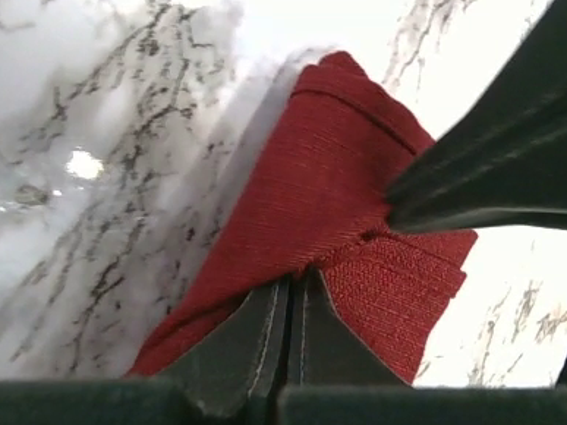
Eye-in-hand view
### Estimate depth: the spot at pixel (355, 97).
A. 141 mm
B. 75 mm
A. 141 mm

### I want to know how far the spot at pixel (125, 258) is from the camera.
A. 232 mm
B. 135 mm
B. 135 mm

### What's the z-distance of the spot at pixel (210, 52) from the camera?
A. 39 mm
B. 74 mm
C. 141 mm
C. 141 mm

### What distance is the spot at pixel (444, 32) from the camera at?
A. 100 mm
B. 196 mm
B. 196 mm

### I'd like to know which is nearer the camera: the spot at pixel (236, 355) or the spot at pixel (104, 244).
A. the spot at pixel (236, 355)
B. the spot at pixel (104, 244)
A. the spot at pixel (236, 355)

### camera to the spot at pixel (494, 97) distance pls
A. 53 mm
B. 94 mm
B. 94 mm

